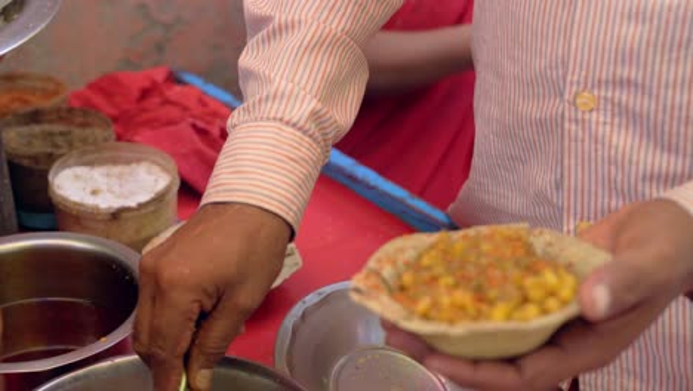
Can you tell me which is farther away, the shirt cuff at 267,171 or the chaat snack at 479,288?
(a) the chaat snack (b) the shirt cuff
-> b
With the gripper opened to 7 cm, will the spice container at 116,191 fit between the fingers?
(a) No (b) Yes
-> a
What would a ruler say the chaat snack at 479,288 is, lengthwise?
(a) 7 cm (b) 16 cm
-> b
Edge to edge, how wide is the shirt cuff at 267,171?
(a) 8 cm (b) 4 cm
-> a
